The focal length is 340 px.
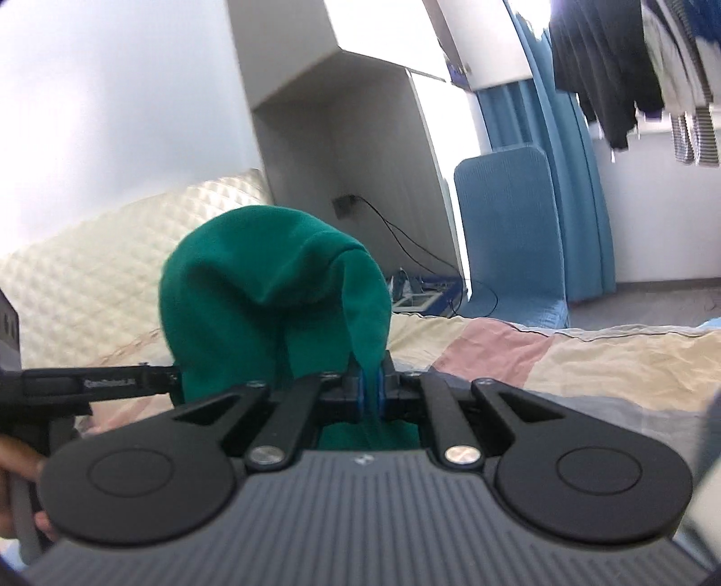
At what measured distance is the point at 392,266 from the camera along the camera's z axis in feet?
4.867

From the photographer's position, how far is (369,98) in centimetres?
122.5

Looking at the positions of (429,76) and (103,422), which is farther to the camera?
(429,76)

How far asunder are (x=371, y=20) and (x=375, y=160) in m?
0.591

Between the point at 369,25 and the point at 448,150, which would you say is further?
the point at 448,150

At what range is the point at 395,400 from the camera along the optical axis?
0.095 m

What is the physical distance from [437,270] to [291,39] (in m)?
1.056

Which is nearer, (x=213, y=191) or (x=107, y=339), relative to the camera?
(x=107, y=339)

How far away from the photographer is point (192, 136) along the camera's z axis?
1.056 metres

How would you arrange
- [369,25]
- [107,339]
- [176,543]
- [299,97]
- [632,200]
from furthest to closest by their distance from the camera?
[632,200] → [299,97] → [369,25] → [107,339] → [176,543]

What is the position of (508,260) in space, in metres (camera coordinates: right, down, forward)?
(0.532, -0.091, 1.161)

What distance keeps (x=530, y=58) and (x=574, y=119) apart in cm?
42.2

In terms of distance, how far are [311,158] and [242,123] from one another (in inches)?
13.12

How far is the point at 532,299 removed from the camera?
1081 millimetres

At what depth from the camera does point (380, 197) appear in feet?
4.620

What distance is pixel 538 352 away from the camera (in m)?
0.542

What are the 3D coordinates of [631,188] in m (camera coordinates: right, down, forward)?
(1.538, -0.559, 1.426)

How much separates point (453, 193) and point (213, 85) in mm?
1078

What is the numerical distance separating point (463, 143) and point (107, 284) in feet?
4.906

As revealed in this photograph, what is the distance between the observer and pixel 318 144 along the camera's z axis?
4.458 ft

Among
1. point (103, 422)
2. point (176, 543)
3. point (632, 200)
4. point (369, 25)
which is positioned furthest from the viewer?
point (632, 200)

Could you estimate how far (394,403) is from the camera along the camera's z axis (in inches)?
3.77

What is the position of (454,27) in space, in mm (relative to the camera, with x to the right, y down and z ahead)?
(554, -1578, 1567)
